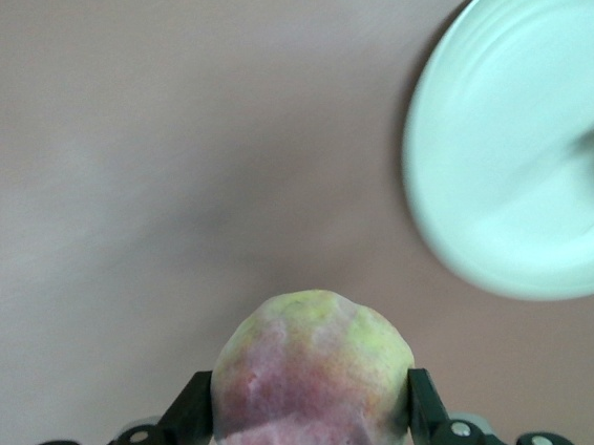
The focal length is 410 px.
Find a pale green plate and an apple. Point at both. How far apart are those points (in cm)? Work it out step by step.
Pale green plate: at (518, 202), depth ≈ 28.4 cm
Apple: at (309, 386), depth ≈ 12.0 cm
Offset across the image ≈ 15.2 cm
Depth offset = 28.4 - 12.0 = 16.4 cm
Straight-line distance = √(offset across the image² + depth offset²) = √(15.2² + 16.4²) = 22.4 cm
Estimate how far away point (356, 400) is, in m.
0.119
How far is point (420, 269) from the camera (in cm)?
30.9
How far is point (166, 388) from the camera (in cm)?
35.6
